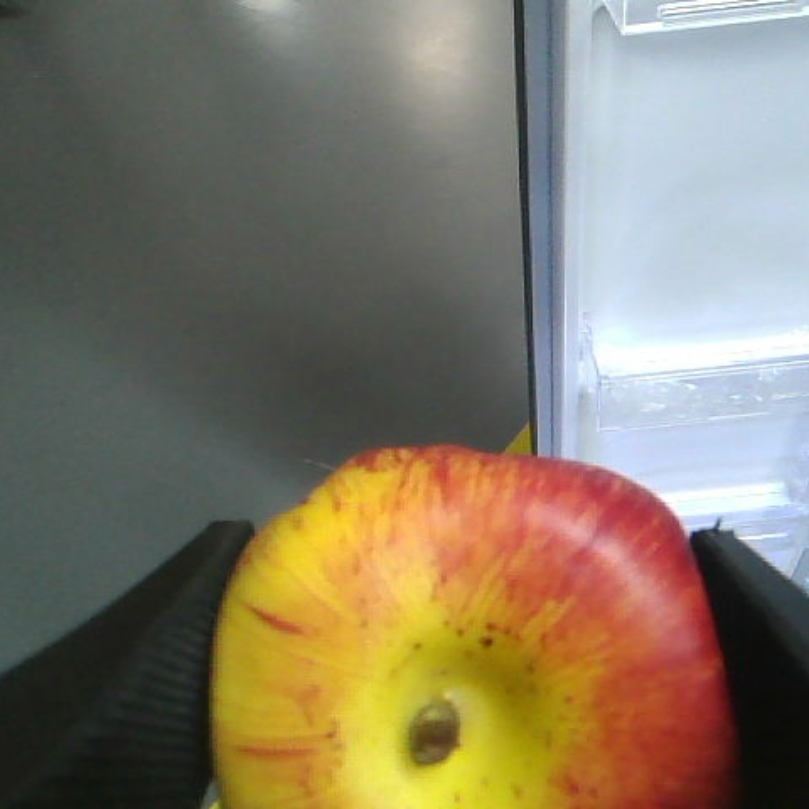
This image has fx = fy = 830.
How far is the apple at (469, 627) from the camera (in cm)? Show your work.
True size: about 5.7 cm
Opposite edges: (218, 627), (712, 627)
Apparent size = 712 - 218 = 494 px
Depth = focal length * true size / apparent size = 830 * 5.7 / 494 = 9.6 cm
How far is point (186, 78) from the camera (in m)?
2.590
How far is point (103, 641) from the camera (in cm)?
8.5
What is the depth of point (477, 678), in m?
0.096
